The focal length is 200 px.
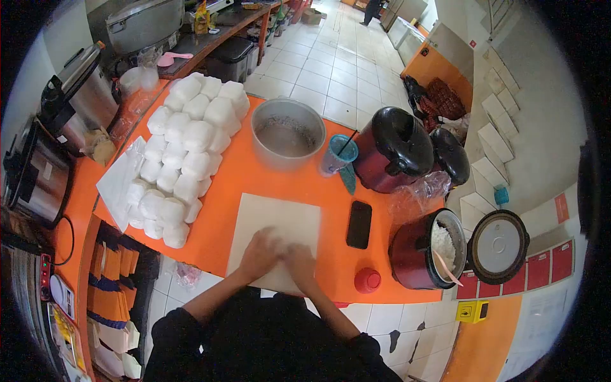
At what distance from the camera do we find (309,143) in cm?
68.4

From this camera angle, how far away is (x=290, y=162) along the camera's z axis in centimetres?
66.9

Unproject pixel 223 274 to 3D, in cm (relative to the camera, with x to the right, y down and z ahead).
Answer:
(-19.7, 23.4, 48.0)

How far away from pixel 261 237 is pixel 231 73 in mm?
1417

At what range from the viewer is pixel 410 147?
0.518m

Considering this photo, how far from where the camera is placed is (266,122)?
2.218 feet

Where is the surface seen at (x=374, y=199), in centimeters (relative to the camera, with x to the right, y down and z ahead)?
(29.9, 3.6, 68.6)

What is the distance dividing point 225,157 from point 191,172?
0.167 meters

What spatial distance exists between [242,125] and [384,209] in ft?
1.998

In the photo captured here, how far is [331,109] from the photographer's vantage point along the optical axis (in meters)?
1.999

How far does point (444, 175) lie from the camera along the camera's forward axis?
1.949 feet

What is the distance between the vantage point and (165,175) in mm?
457

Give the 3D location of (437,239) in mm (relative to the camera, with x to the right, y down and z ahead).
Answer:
(525, 181, 558)

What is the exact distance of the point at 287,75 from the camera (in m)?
2.048

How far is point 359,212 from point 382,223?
10.1 cm

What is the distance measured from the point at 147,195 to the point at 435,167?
94.9cm

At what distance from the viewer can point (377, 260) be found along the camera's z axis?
1.954 ft

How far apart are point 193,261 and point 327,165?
0.543 meters
